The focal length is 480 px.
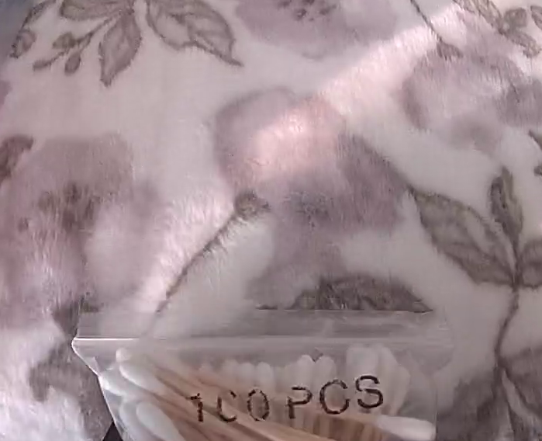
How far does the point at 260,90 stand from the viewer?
157 mm

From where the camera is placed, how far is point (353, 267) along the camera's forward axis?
0.13 metres

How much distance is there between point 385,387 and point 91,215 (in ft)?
0.32

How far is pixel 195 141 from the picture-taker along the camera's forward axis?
14.8 centimetres

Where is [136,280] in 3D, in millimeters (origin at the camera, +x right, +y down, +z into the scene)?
(-38, 16, 130)

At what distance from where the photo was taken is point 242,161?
0.15m

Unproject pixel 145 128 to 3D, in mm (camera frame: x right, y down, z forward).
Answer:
(-40, -31, 150)

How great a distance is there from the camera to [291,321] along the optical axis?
0.413 ft

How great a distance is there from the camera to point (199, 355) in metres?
0.10

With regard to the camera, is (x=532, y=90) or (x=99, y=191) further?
(x=532, y=90)

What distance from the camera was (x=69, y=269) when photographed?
130mm

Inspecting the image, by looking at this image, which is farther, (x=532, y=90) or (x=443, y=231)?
(x=532, y=90)

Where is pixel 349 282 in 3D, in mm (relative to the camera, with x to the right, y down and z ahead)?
(22, 17, 132)

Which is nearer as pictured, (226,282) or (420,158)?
(226,282)

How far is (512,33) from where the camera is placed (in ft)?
0.60

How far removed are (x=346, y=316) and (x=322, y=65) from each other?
0.09 metres

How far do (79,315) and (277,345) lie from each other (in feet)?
0.20

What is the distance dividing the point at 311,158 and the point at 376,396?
77 millimetres

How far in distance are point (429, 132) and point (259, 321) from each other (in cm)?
8.6

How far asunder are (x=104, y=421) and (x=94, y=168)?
0.08 metres

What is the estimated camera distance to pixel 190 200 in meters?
0.14
